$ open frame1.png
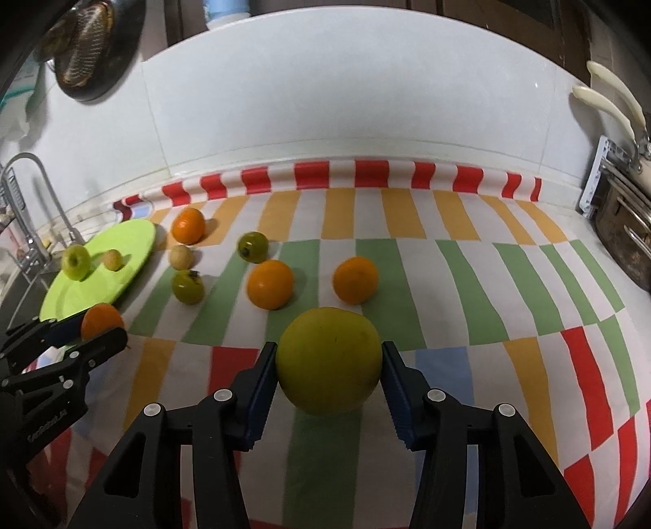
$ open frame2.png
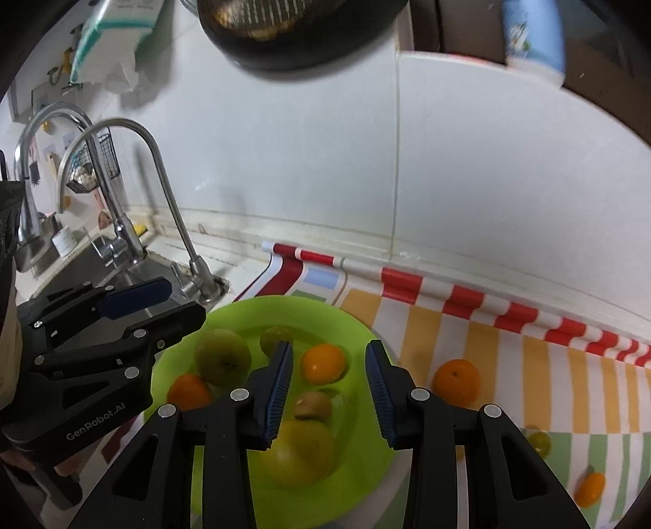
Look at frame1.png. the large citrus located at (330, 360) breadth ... 4.3 centimeters
